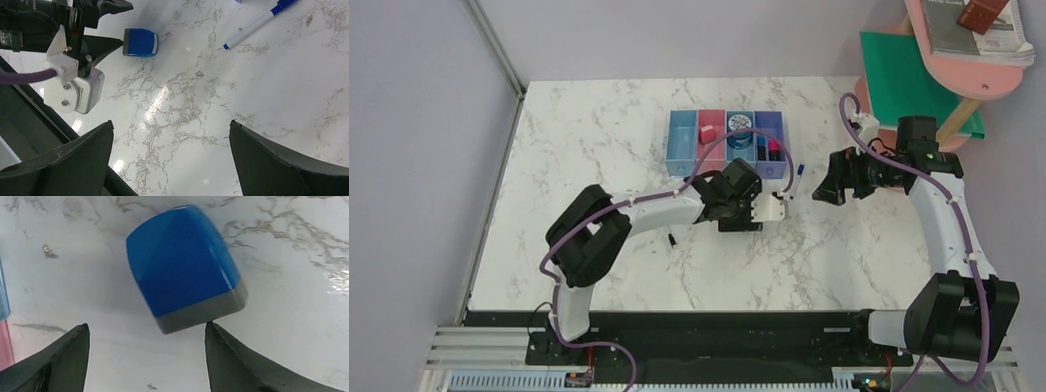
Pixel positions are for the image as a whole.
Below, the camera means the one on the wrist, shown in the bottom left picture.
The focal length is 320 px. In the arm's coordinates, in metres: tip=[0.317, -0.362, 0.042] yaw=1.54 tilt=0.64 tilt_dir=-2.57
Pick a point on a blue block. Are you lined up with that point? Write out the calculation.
Blue block: at (182, 263)
Going straight down, the gripper lands at: (151, 324)
Gap right in the picture ≈ 0.014 m
Gap up in the picture ≈ 0.032 m
Picture right, in the arm's axes = (cos(yaw), sin(yaw)) = (cos(1.54), sin(1.54)) = (0.031, 1.000)
Picture up, in the arm's axes = (-sin(yaw), cos(yaw)) = (-1.000, 0.031)
Move = gap right × picture right + gap up × picture up = 0.014 × (0.031, 1.000) + 0.032 × (-1.000, 0.031) = (-0.032, 0.015) m
New position = tip + move = (0.317, -0.362) + (-0.032, 0.015) = (0.285, -0.347) m
Distance to move = √((-0.032)² + 0.015²) = 0.035 m
Lined up (within 0.02 m)? 0.035 ≥ 0.02, so no
